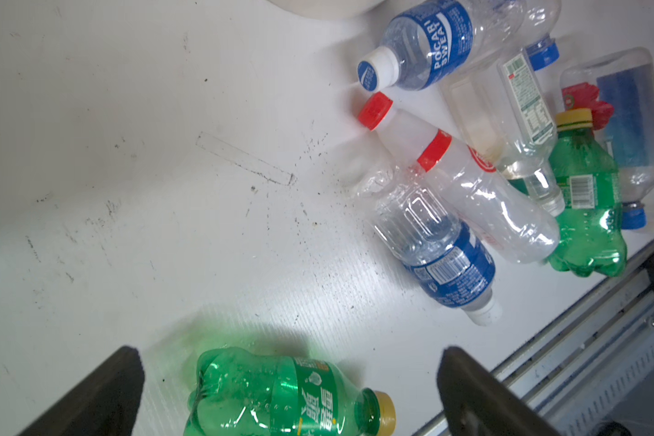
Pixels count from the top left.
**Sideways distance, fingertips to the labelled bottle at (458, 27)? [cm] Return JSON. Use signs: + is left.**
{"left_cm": -13.3}

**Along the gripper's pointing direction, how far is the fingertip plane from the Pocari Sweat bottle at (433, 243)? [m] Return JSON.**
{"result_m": 0.132}

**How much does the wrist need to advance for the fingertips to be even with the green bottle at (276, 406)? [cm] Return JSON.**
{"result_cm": 5.9}

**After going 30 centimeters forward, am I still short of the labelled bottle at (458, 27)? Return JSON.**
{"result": false}

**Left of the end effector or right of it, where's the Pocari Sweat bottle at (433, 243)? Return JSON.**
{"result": "right"}

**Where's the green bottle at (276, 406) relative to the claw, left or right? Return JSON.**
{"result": "left"}

